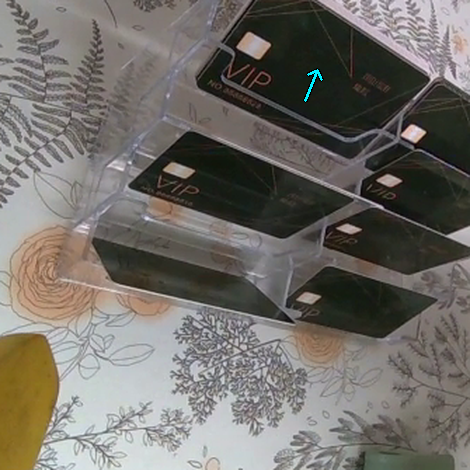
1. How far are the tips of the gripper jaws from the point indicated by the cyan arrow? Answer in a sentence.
It measures 5.7 inches.
